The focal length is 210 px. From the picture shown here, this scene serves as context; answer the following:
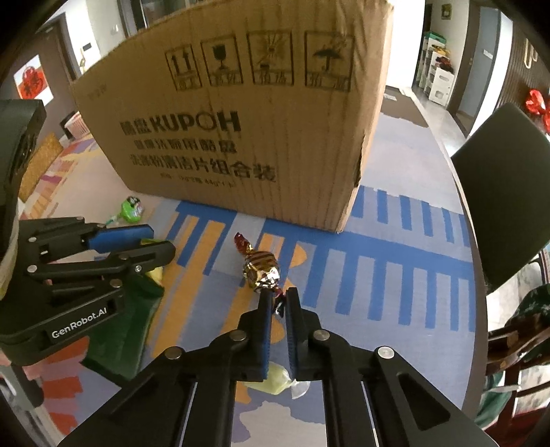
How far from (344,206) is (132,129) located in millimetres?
154

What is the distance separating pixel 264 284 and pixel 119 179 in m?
0.253

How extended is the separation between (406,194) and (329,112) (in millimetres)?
144

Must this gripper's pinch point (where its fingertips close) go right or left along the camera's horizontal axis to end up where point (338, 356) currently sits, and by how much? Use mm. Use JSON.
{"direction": "right", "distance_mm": 20}

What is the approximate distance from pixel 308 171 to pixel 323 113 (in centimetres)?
3.6

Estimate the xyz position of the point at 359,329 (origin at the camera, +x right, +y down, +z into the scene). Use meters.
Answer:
(0.052, 0.060, 0.120)

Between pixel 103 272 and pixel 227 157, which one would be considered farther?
pixel 227 157

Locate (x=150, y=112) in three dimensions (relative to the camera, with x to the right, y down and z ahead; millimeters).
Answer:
(-77, -74, 94)

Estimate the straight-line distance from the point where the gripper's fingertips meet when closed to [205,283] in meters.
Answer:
0.056

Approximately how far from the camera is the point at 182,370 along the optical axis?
58 mm

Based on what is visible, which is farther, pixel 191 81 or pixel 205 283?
pixel 205 283

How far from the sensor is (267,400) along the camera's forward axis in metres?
0.101

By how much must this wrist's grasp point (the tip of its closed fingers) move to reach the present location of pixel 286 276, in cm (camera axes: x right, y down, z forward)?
(0.5, -0.9, 1.4)

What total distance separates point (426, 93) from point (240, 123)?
12.407 ft

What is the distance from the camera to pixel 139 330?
0.381ft

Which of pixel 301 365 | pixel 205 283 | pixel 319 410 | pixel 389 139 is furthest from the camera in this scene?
pixel 389 139

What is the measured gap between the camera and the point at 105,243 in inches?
4.69

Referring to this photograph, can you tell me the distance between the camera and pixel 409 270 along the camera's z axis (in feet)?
0.450

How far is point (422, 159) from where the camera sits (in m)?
0.203

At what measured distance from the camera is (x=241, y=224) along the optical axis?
0.168m

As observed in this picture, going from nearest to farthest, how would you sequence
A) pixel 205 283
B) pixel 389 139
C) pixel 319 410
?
1. pixel 319 410
2. pixel 205 283
3. pixel 389 139

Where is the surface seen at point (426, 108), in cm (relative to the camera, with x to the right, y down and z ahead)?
(194.0, -167.1, 187.8)

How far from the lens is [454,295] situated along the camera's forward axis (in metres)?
0.121

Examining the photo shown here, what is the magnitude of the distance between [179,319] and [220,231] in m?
0.076

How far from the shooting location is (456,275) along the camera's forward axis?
12.9cm

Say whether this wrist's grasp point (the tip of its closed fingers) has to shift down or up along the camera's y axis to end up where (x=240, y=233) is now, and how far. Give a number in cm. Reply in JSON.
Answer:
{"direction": "up", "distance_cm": 3.9}

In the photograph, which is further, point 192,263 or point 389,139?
point 389,139
